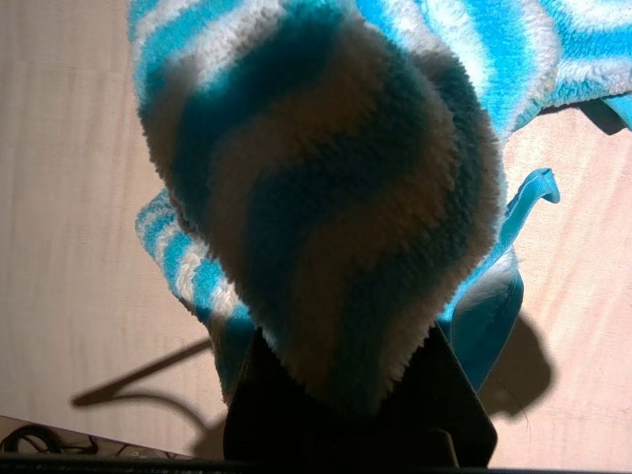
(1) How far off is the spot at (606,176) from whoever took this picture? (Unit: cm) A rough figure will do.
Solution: I'd estimate 20 cm.
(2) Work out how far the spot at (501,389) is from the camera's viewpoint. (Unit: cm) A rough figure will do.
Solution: Its depth is about 22 cm.
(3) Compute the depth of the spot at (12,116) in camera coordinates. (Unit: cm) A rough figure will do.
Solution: Estimated at 21 cm.
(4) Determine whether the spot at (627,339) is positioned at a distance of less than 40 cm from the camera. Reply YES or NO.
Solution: YES
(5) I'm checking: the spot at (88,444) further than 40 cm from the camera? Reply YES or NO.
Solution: NO
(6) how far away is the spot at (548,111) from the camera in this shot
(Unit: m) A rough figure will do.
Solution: About 0.20 m.
